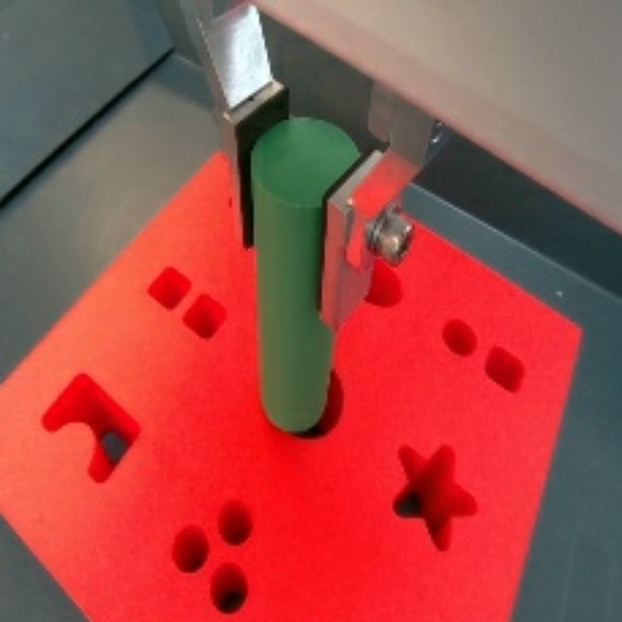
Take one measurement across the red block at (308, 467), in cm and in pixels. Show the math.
Physical size ≈ 23.9 cm
Opposite edges: (18, 369), (527, 542)
Size in pixels = √((527 − 18)² + (542 − 369)²) = 538 px
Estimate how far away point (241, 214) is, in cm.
14.2
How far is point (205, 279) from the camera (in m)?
0.232
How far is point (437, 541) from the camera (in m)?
0.193
